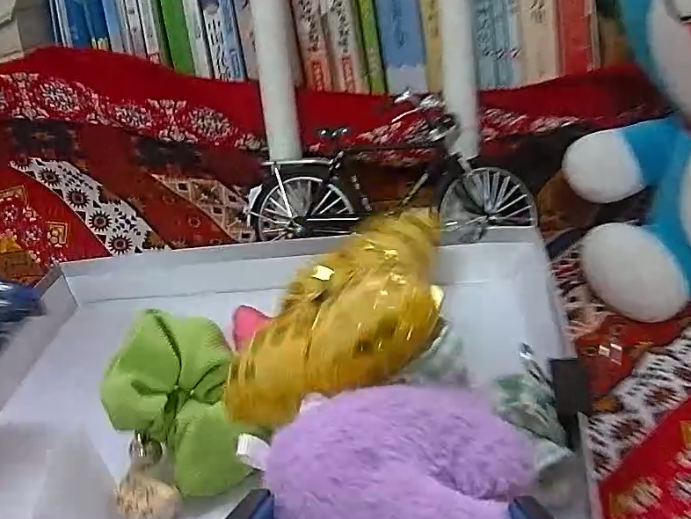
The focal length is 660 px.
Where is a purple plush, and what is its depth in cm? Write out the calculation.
Location: (396, 485)
Edge pixels: (276, 507), (506, 507)
Apparent span = 506 − 276 = 230 px
True span ≈ 4.6 cm
Distance = focal length × true span / apparent span = 660 × 4.6 / 230 = 13.2 cm
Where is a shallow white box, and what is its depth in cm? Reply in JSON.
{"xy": [14, 461], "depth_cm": 21.2}
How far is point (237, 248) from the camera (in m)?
0.361
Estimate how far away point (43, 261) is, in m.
0.408
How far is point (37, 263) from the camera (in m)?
0.407
